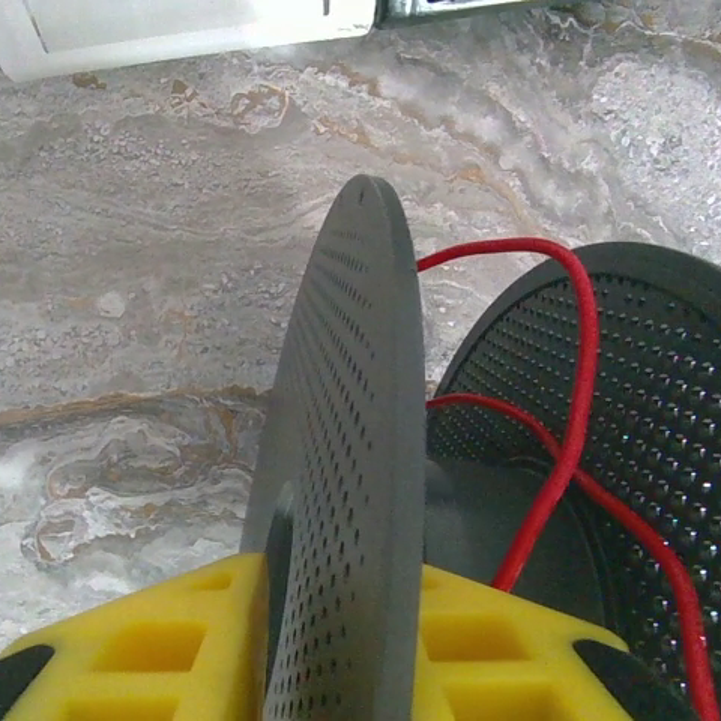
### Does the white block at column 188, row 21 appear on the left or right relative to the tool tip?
left

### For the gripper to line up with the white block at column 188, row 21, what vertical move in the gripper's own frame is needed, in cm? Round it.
up by 9

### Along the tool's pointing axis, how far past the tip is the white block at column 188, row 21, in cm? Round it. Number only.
14

